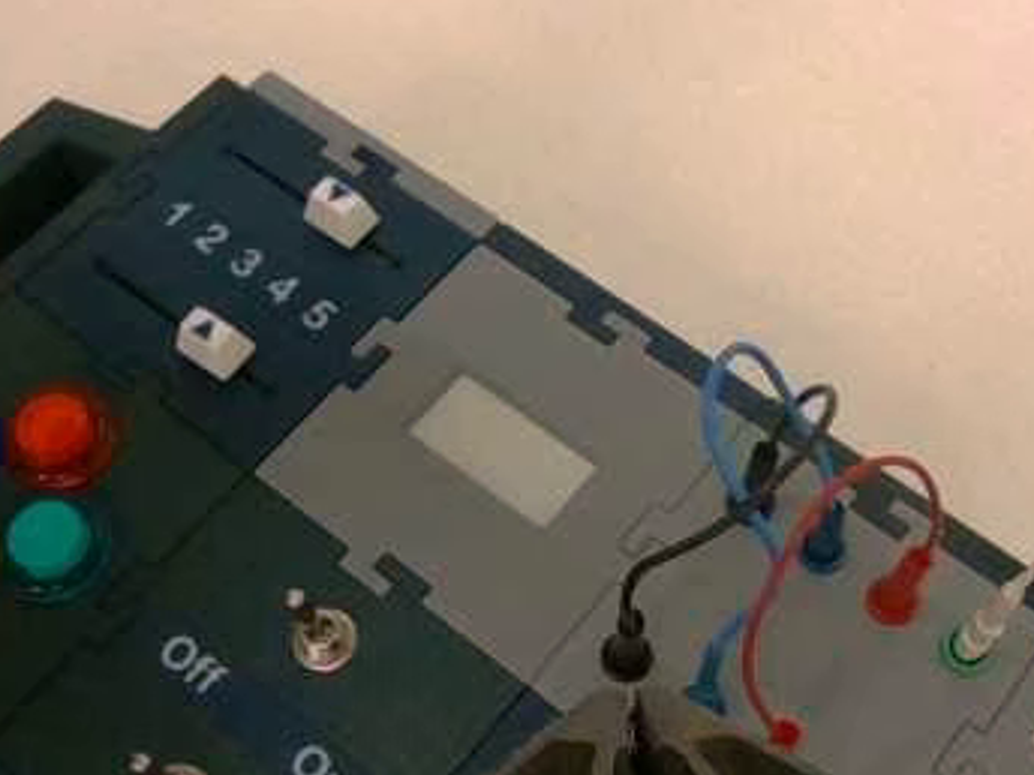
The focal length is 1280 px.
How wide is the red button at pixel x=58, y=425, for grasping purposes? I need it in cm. 3
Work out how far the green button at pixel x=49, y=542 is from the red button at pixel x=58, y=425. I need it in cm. 3
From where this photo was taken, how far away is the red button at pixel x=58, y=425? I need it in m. 0.35
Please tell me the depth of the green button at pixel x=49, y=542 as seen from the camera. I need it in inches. 13
